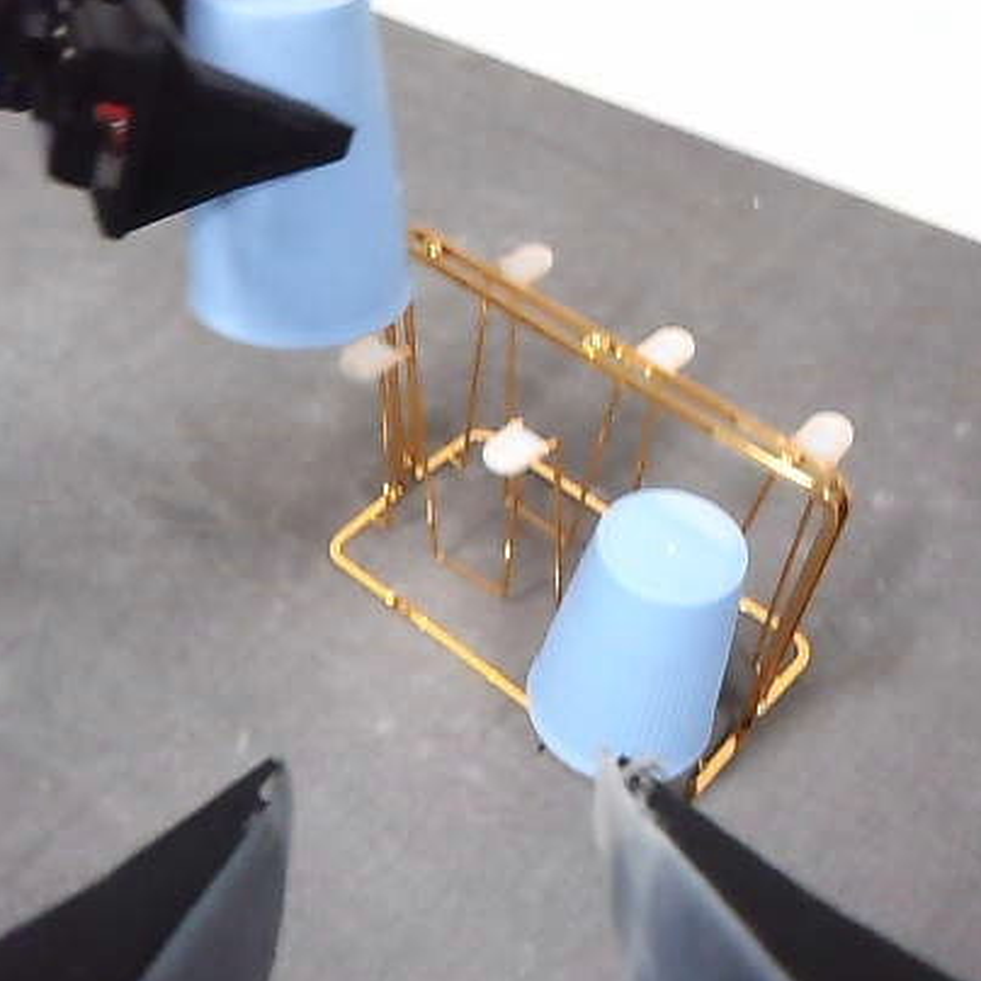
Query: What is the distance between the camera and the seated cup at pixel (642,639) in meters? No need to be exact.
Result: The depth is 0.40m.
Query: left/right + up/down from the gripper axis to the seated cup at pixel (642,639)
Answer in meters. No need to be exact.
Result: Shift 0.06m right and 0.10m down.
